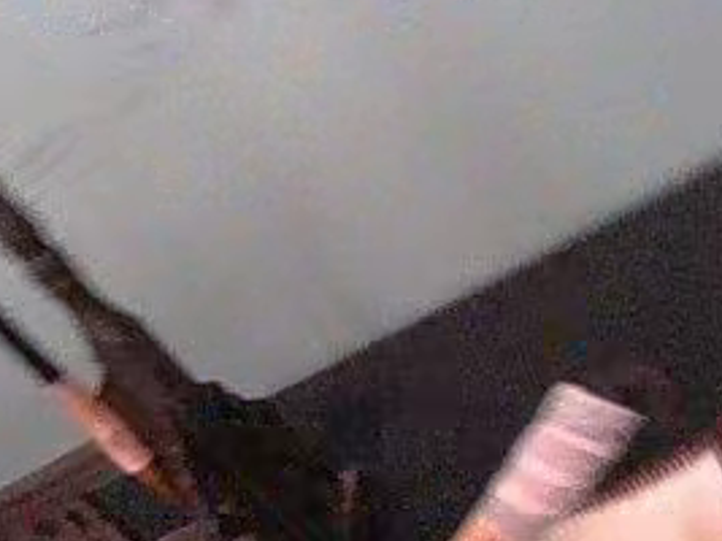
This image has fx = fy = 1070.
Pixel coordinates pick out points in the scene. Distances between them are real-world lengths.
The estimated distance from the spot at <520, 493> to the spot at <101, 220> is 321 millimeters.
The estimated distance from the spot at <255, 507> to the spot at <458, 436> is 108 millimeters.
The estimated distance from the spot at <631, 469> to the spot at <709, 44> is 176 millimeters.
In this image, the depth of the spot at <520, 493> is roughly 201 millimeters.
